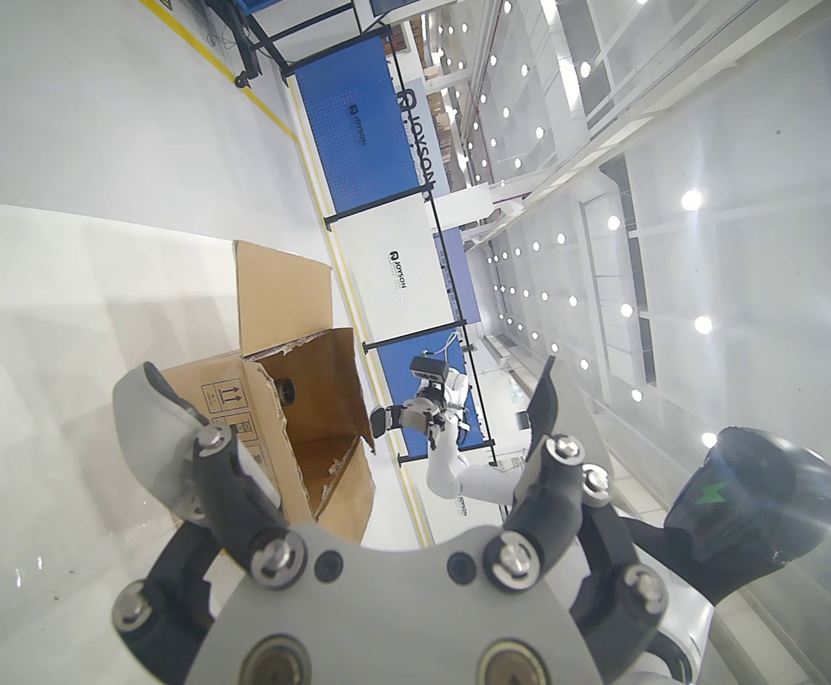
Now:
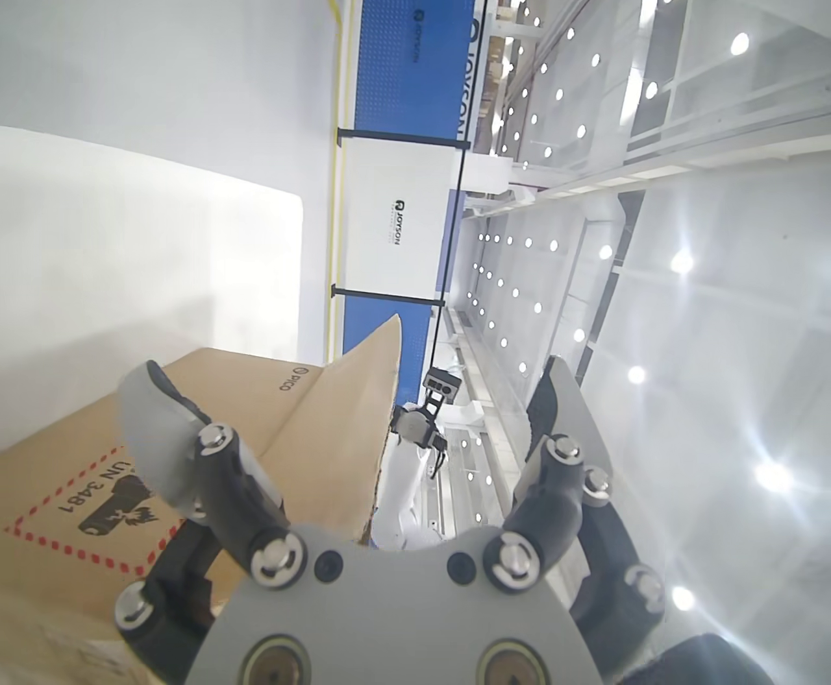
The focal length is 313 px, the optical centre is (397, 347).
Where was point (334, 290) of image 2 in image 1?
[365, 347]
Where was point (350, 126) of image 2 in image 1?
[333, 212]
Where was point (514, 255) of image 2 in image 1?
[528, 263]
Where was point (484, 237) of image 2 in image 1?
[493, 259]
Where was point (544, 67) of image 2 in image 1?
[483, 98]
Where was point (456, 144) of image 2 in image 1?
[420, 189]
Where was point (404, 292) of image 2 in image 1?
[424, 326]
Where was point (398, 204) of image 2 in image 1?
[393, 254]
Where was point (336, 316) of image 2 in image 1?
[375, 370]
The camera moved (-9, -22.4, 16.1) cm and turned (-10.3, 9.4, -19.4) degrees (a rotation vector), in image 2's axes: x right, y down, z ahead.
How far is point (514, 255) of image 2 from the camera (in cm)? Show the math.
Same point in image 1: (528, 263)
Lens distortion: small
With the camera's turn undone = (528, 263) rotated by (10.3, -9.4, 19.4) degrees = (506, 248)
Disparity in x = 506 - 514 = -8 px, too small to triangulate
Estimated depth ≈ 713.1 cm
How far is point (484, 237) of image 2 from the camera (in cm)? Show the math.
Same point in image 1: (493, 259)
Lens distortion: small
With the camera's turn undone = (493, 259) rotated by (10.3, -9.4, 19.4) degrees = (477, 231)
Disparity in x = 477 - 484 = -7 px, too small to triangulate
Estimated depth ≈ 709.8 cm
